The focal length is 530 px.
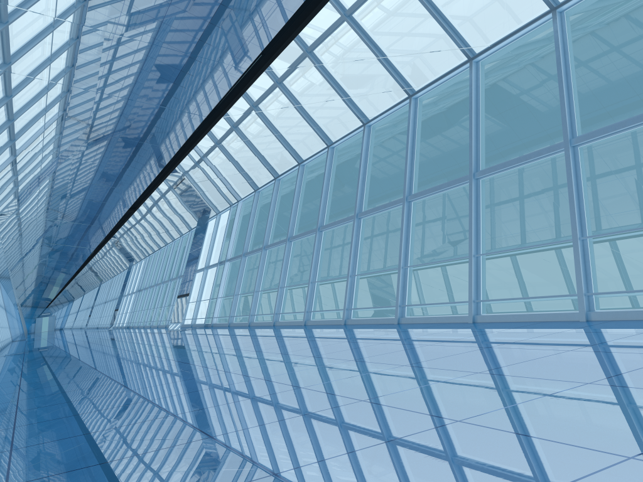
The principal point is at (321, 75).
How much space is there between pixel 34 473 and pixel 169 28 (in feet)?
14.6

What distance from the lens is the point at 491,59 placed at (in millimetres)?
54820

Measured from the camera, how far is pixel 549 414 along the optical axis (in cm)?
263

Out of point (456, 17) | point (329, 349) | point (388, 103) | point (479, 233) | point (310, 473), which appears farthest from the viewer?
point (388, 103)

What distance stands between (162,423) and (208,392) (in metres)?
1.11

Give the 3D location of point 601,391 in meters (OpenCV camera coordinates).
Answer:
(1.55, 1.75, 2.95)

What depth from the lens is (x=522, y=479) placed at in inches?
73.5

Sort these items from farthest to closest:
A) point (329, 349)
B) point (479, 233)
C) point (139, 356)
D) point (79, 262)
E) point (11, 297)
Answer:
1. point (79, 262)
2. point (11, 297)
3. point (139, 356)
4. point (479, 233)
5. point (329, 349)

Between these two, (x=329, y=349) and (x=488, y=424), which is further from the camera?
(x=329, y=349)

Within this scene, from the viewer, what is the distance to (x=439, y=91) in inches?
2018

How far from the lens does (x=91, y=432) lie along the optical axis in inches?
140

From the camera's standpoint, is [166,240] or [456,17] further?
[166,240]

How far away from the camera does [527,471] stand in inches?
76.0

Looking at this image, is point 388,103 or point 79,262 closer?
point 388,103

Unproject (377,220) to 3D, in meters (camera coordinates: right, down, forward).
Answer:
(4.16, 10.88, 39.83)

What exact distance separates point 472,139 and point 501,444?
7.38 m

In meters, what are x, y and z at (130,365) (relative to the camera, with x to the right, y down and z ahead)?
(-2.89, 4.40, 8.06)

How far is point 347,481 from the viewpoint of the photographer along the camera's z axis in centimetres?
207

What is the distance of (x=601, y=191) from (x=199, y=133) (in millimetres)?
51953

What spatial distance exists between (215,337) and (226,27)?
9078 mm

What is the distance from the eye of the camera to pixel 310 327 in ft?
37.9

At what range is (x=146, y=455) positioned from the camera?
2.80m

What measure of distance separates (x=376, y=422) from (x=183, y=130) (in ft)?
23.3
